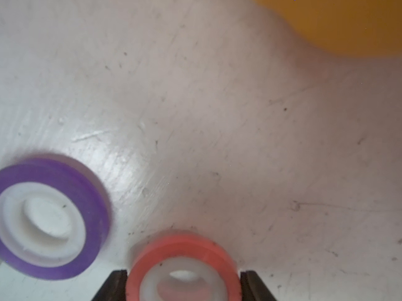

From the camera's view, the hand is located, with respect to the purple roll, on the right.
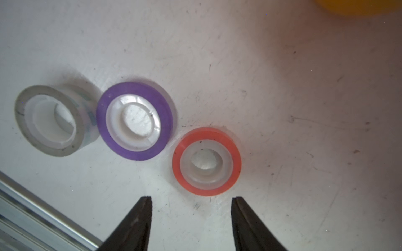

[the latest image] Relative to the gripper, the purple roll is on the left.
